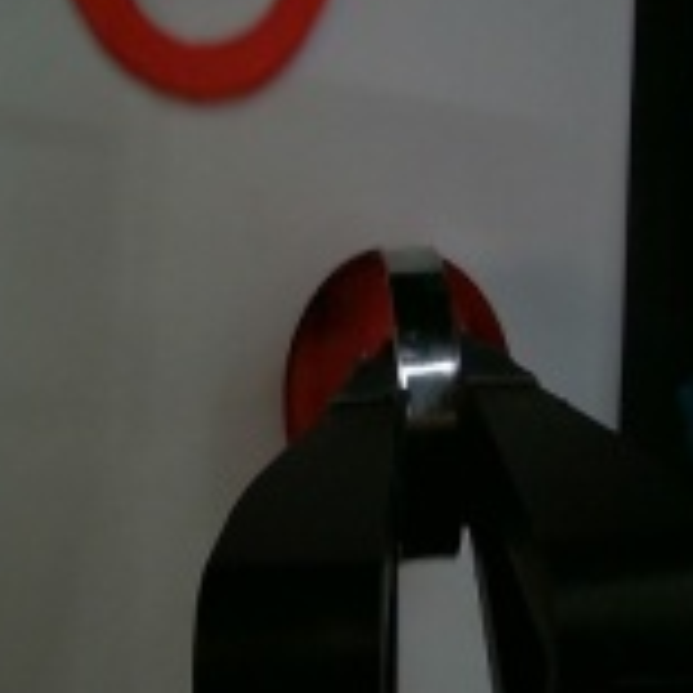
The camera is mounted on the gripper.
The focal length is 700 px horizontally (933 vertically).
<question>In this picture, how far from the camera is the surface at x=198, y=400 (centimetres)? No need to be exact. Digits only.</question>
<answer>21</answer>
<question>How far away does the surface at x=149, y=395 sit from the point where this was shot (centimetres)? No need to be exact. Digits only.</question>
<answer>21</answer>
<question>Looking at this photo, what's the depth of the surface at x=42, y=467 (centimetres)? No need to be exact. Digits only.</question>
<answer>21</answer>
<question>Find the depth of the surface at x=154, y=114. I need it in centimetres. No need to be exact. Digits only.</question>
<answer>21</answer>
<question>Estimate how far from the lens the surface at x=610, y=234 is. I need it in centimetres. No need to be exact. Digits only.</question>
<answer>21</answer>
